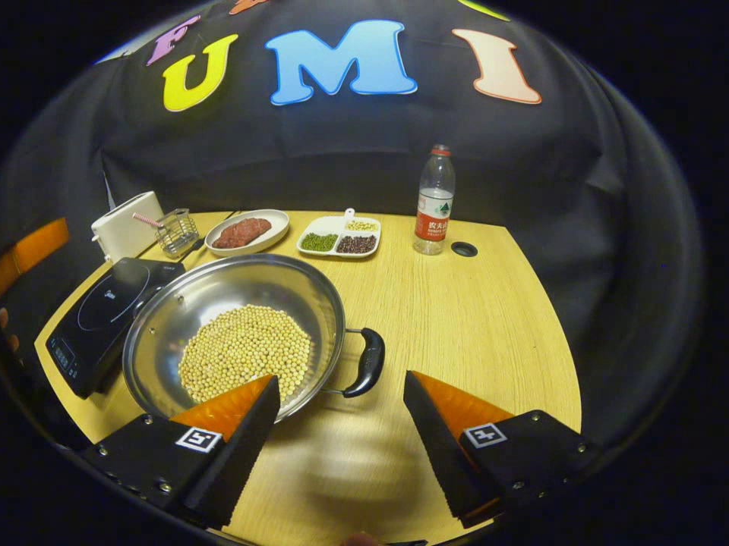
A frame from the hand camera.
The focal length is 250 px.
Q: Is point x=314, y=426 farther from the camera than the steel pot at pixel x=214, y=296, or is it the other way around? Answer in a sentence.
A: The steel pot at pixel x=214, y=296 is further.
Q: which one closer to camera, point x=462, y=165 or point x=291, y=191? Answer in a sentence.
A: Pretty sure it's point x=462, y=165.
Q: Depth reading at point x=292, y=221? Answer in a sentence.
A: It's about 574 millimeters away.
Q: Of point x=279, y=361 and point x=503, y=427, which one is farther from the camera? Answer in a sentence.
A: Point x=279, y=361 is further away.
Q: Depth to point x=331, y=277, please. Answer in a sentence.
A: Its depth is about 392 millimeters.
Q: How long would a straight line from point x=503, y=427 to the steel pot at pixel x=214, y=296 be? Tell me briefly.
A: Around 364 millimeters, point to point.
